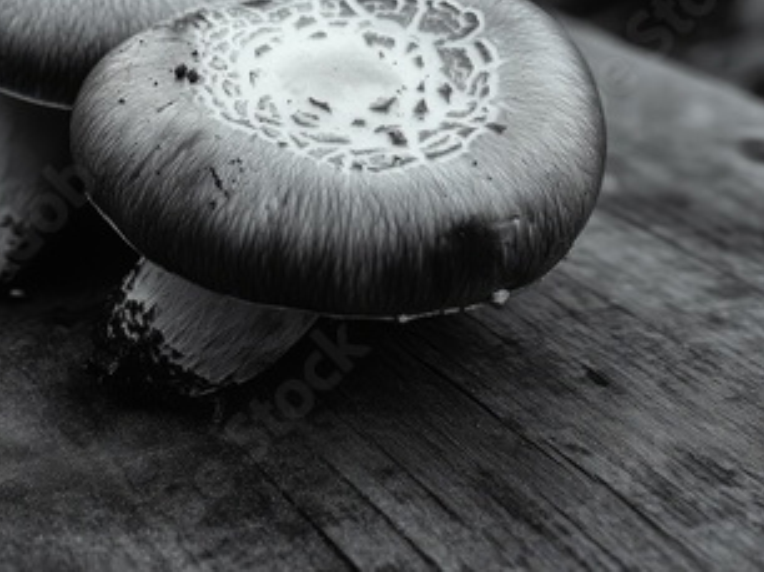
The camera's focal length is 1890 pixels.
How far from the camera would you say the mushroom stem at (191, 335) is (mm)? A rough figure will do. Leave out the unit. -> 284
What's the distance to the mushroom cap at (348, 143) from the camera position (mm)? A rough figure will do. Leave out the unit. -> 265
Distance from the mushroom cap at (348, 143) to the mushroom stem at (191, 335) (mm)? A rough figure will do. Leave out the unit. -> 41
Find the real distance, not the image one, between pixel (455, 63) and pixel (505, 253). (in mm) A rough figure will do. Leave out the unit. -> 35
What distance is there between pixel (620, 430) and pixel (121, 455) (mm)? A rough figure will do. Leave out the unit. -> 75
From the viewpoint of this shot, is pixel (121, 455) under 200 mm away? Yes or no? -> No
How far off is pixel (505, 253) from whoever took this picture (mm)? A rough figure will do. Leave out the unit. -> 258
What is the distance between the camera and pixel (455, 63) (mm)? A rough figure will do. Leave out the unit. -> 279
